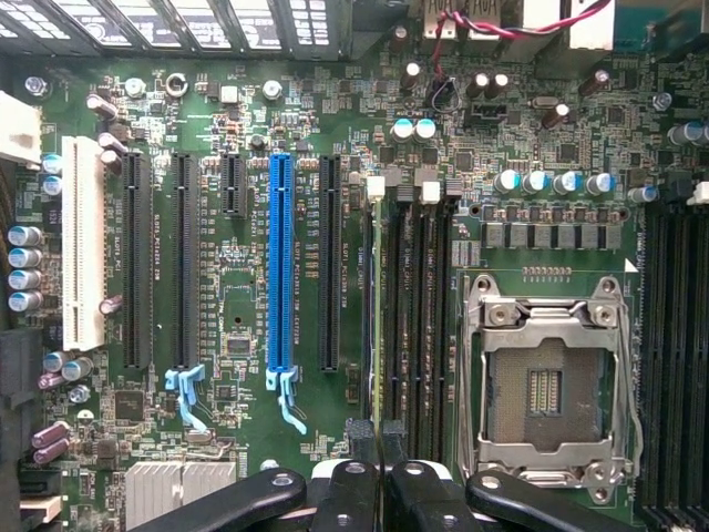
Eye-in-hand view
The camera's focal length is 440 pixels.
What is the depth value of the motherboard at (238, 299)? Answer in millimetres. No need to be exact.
191
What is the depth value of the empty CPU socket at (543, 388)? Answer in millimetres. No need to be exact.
193
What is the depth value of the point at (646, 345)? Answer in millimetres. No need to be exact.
194
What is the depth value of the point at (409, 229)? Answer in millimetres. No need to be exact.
189
